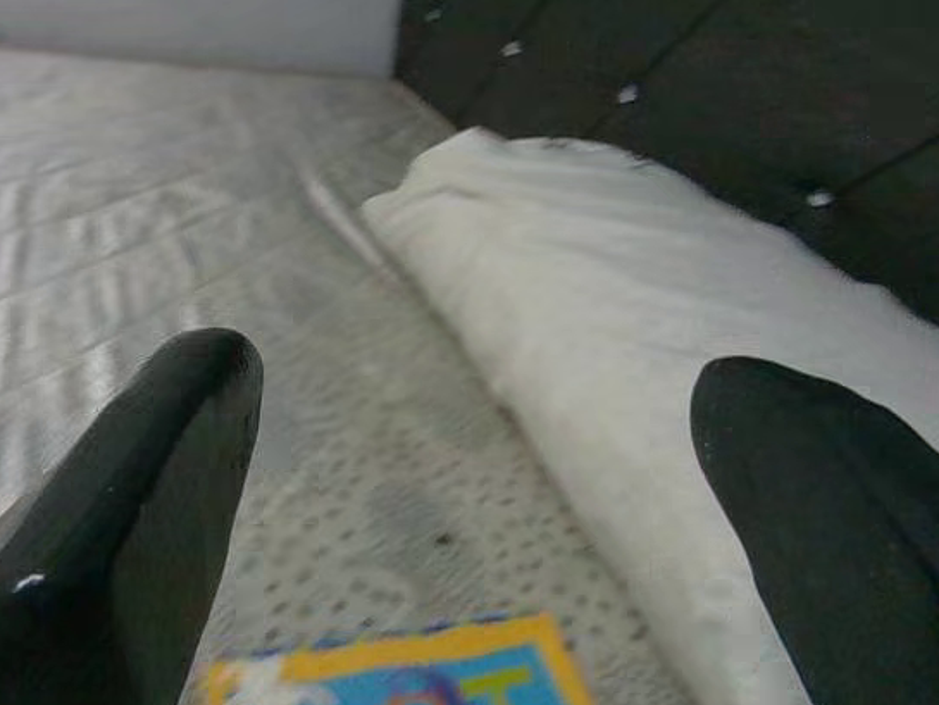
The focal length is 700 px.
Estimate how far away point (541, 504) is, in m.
0.485
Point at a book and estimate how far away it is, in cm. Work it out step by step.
Position in the image: (410, 692)
Endpoints: (204, 680), (583, 680)
Apparent span = 583 - 204 = 379 px
Physical span ≈ 19.3 cm
Distance from the camera = focal length · physical span / apparent span = 700 · 19.3 / 379 = 35.6 cm
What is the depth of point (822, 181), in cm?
63.0
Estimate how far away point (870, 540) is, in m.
0.067
